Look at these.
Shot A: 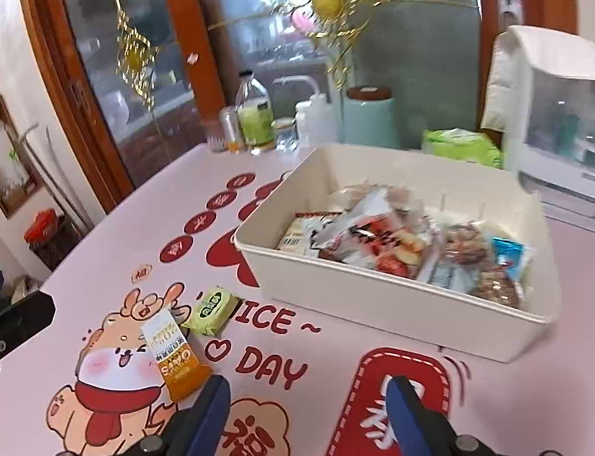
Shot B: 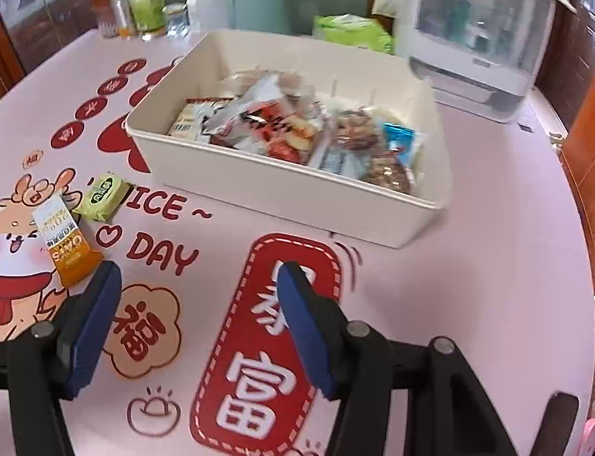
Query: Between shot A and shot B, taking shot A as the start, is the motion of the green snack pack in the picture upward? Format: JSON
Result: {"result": "yes"}
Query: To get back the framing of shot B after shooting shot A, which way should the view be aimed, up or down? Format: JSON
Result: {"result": "down"}
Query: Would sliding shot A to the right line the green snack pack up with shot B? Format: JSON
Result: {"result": "no"}
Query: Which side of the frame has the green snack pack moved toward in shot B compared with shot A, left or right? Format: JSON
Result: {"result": "left"}
